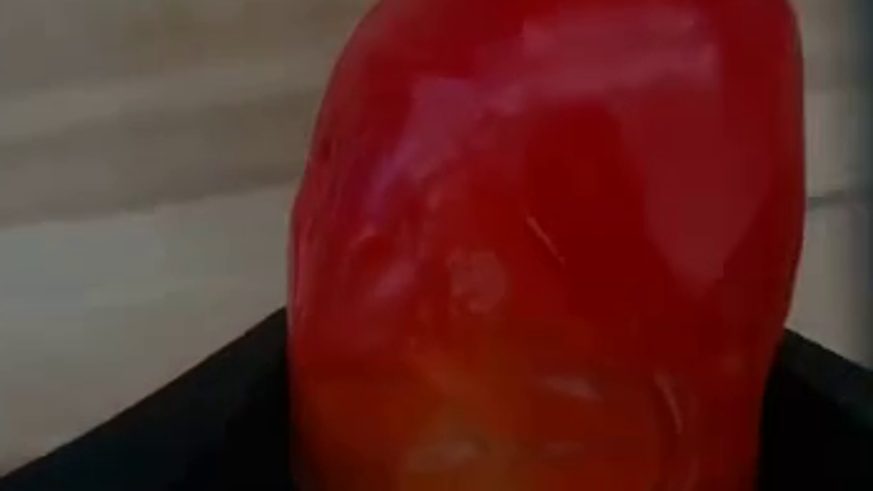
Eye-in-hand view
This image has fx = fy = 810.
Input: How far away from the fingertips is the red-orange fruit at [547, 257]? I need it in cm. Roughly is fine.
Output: 4 centimeters.
